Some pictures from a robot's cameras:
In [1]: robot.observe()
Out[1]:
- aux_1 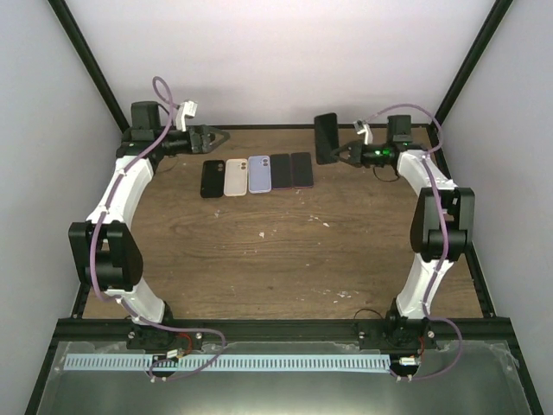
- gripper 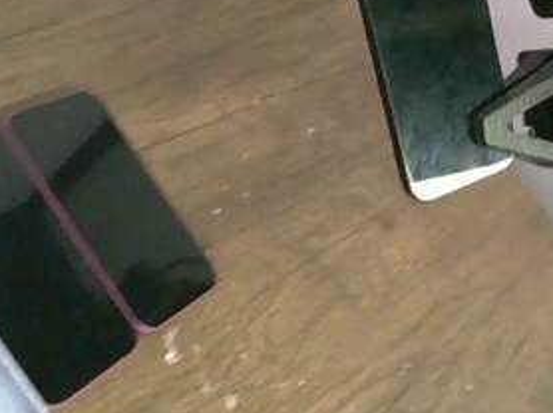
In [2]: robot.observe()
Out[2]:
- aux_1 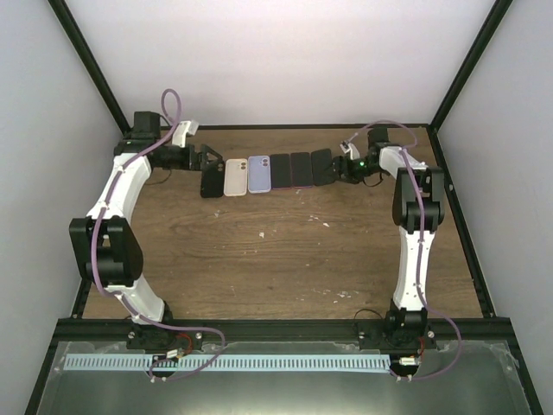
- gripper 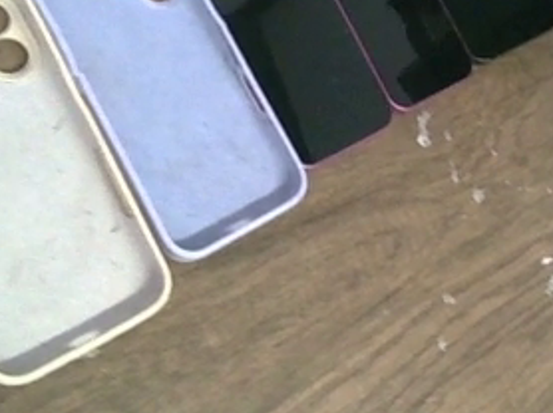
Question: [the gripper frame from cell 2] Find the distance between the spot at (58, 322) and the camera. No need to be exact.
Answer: About 0.29 meters.

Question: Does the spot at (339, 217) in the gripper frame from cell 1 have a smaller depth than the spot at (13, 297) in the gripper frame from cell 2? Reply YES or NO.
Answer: NO.

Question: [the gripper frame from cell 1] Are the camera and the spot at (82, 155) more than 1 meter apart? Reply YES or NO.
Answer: NO.

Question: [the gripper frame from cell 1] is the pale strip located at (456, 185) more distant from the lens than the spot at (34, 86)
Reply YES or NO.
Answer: NO.

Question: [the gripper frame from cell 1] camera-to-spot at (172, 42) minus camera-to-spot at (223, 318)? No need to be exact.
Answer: About 0.09 meters.

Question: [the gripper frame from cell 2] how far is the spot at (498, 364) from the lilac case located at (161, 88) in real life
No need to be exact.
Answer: About 0.22 meters.

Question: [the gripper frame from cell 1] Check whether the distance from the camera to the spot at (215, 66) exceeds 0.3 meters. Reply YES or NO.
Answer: YES.

